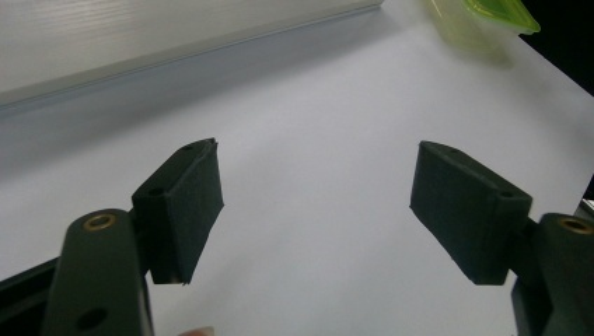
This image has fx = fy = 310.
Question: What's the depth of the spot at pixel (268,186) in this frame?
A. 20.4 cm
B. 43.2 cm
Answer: A. 20.4 cm

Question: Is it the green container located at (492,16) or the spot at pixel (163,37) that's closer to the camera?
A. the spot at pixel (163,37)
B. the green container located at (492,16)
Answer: A. the spot at pixel (163,37)

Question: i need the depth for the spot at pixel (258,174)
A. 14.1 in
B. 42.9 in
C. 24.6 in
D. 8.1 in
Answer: D. 8.1 in

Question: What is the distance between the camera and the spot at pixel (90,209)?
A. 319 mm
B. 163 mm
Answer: B. 163 mm

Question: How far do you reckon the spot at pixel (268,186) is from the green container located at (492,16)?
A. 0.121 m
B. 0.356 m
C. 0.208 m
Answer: B. 0.356 m

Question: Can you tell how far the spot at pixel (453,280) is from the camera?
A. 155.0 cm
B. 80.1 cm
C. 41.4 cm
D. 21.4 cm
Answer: D. 21.4 cm

